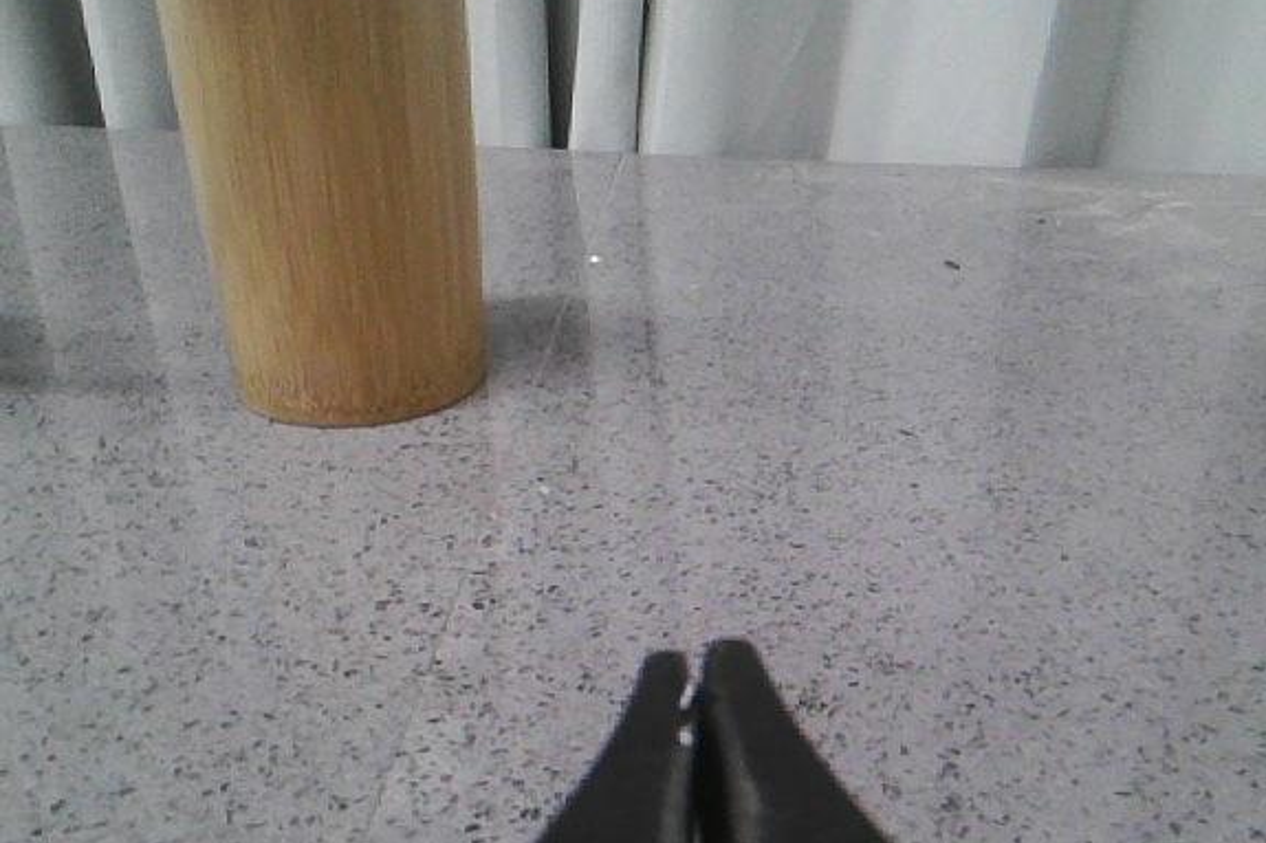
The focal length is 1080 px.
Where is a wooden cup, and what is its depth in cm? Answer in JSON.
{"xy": [320, 62], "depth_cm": 28.1}
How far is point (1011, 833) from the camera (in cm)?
20.1
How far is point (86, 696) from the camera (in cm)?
22.5
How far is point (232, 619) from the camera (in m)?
0.248
